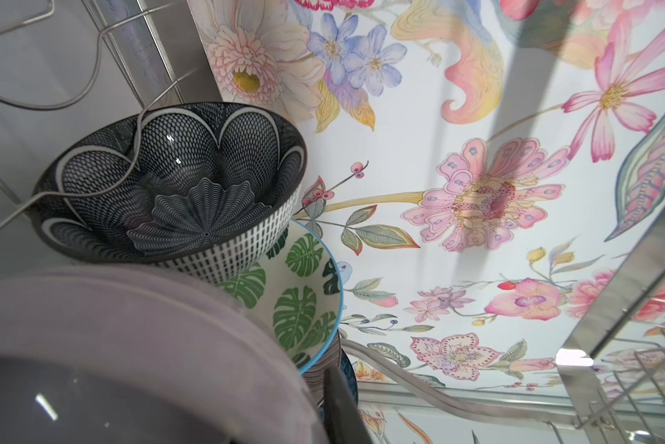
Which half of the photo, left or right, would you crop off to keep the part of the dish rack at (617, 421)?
Left
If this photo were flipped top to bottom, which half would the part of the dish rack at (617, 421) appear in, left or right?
Right
